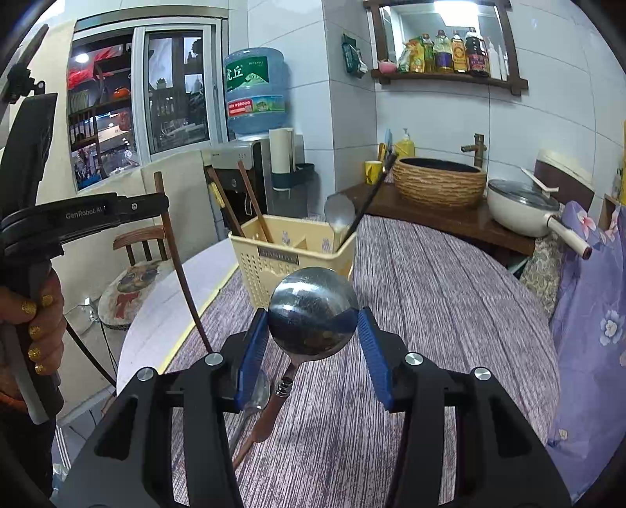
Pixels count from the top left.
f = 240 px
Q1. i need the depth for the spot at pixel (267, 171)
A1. Looks like 874 millimetres.

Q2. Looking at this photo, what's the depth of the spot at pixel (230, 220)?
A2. Roughly 279 millimetres.

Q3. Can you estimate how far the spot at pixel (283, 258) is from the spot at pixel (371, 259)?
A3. Around 294 millimetres.

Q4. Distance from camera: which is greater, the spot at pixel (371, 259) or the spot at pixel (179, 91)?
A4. The spot at pixel (179, 91) is further away.

